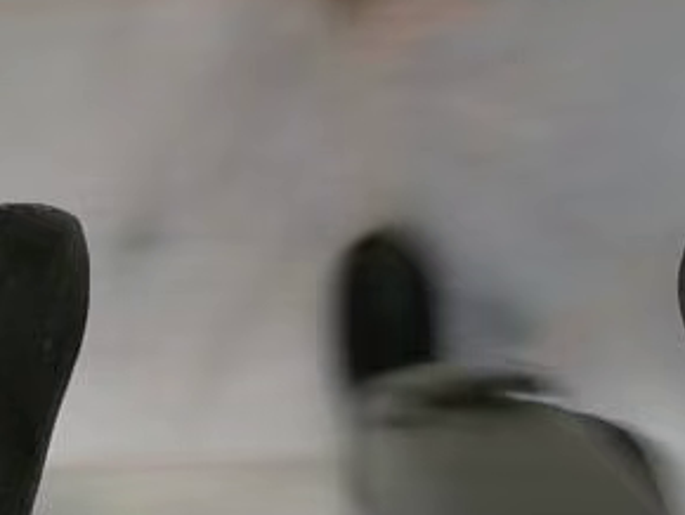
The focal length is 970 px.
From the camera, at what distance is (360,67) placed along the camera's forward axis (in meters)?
0.63

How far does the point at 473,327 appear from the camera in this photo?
64.1 centimetres

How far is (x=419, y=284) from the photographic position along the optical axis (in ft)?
2.07

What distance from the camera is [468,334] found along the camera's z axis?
0.64 metres

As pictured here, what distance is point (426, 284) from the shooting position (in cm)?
63.6

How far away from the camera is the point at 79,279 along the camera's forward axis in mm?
103
